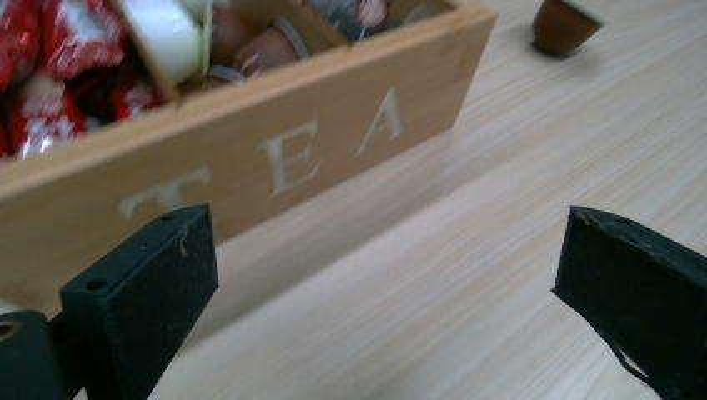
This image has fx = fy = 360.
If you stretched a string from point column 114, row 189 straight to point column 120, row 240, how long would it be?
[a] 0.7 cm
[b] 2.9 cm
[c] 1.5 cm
[b] 2.9 cm
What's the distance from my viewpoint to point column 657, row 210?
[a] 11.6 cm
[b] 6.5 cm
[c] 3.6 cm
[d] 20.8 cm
[d] 20.8 cm
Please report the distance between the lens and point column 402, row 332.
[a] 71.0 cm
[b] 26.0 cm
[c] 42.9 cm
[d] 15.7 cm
[d] 15.7 cm
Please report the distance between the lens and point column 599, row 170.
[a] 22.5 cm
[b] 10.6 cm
[a] 22.5 cm
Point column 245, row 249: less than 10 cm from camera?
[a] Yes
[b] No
[b] No
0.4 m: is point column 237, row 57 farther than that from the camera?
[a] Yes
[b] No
[b] No
